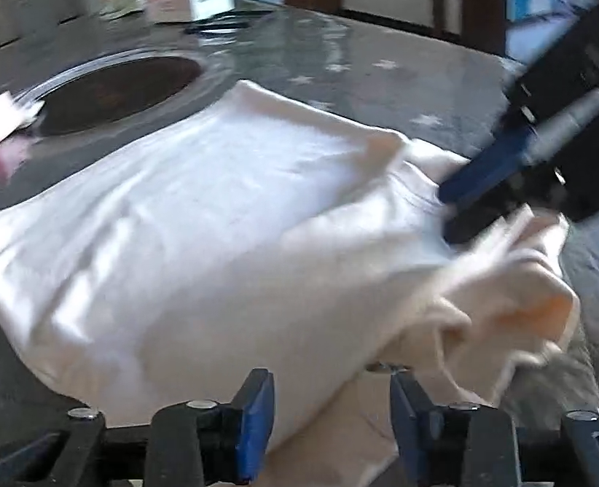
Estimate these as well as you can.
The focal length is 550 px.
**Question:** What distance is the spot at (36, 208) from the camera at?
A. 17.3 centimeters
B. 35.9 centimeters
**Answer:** B. 35.9 centimeters

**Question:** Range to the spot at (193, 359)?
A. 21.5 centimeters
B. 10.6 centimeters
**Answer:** A. 21.5 centimeters

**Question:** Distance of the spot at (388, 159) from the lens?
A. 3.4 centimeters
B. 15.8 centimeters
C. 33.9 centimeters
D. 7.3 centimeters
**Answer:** C. 33.9 centimeters

